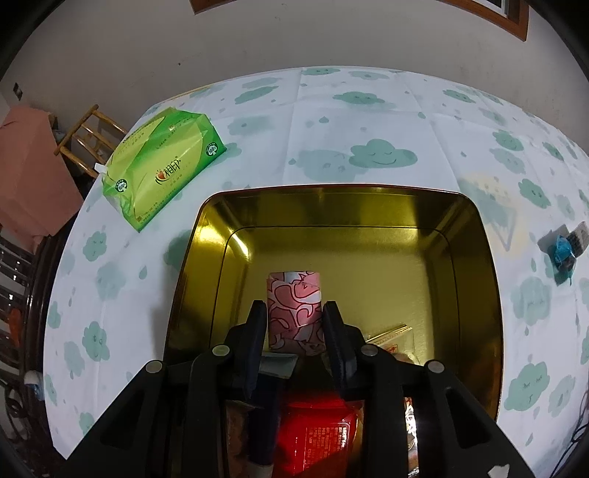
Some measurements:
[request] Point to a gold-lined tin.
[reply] (331, 189)
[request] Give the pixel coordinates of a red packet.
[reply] (317, 434)
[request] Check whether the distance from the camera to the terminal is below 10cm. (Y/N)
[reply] I'd need a view that shows the terminal, and this one doesn't.
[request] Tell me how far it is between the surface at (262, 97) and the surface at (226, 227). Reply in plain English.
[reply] The surface at (226, 227) lies at a distance from the surface at (262, 97) of about 24.1cm.
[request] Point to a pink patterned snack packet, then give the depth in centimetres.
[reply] (293, 291), 12.5cm
